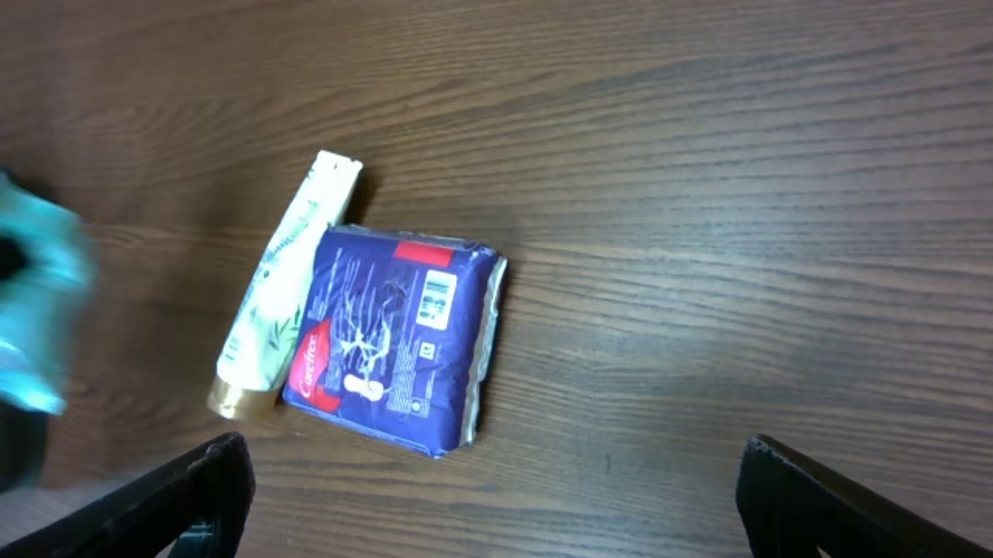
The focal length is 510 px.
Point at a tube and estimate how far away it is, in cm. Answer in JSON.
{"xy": [289, 303], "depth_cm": 37.3}
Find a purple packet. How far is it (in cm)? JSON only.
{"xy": [394, 338], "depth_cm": 30.3}
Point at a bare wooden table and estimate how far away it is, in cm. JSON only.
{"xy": [698, 186], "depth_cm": 30.4}
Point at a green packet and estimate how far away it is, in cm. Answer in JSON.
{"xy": [31, 309], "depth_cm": 25.4}
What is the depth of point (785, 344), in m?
0.280
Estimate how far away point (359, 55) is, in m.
0.409
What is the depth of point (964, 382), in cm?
25.0
